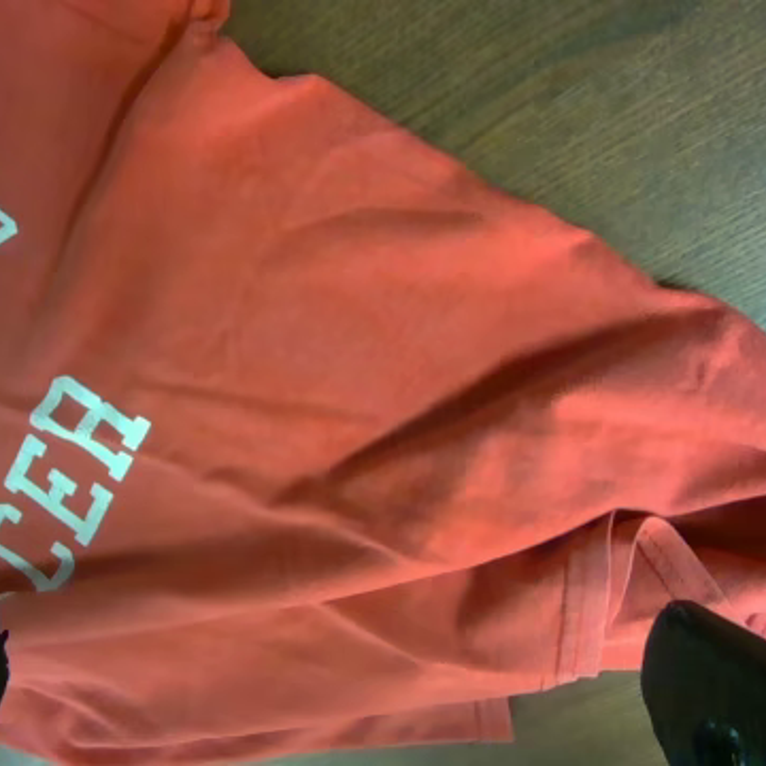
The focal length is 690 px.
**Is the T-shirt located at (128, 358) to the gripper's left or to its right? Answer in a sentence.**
Aligning the TCP with the T-shirt located at (128, 358) requires a shift to the left.

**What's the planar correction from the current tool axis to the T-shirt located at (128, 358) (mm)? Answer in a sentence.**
Move the gripper 86 mm to the left and 45 mm down.

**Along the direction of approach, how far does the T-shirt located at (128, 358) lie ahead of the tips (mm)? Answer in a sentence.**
Along the tool axis, the T-shirt located at (128, 358) sits beyond the tool tip by 205 mm.

